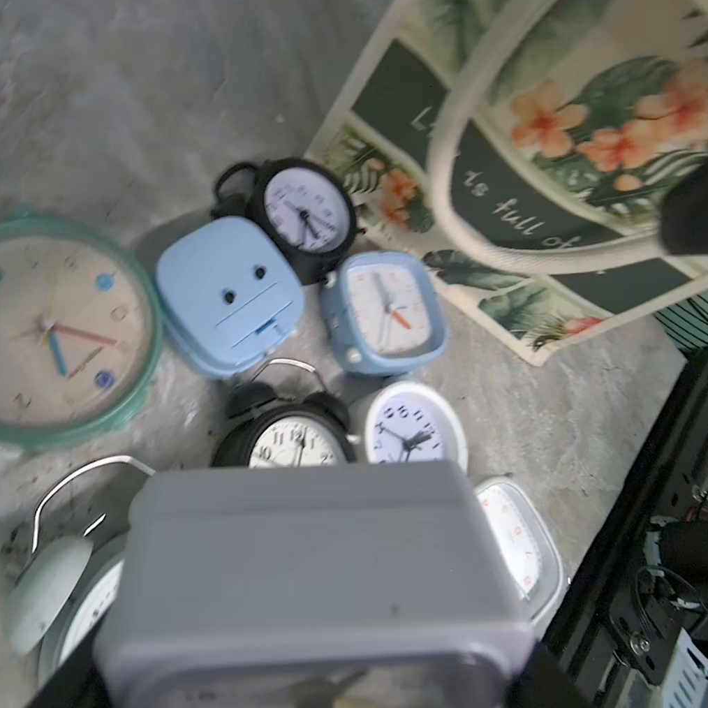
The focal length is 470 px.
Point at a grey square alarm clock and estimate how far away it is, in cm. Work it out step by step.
Pixel: (318, 606)
Edges: (116, 602), (519, 602)
Size in the image = 519 - 116 = 403 px
Actual size ≈ 5.8 cm
Distance from the camera = focal length · actual size / size in the image = 470 · 5.8 / 403 = 6.8 cm
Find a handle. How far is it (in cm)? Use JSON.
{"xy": [112, 460], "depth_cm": 28.2}
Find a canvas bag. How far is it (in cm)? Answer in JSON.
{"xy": [583, 41], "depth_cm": 23.7}
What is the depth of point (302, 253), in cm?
34.5
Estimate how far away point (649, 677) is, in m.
0.38
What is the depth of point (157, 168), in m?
0.36
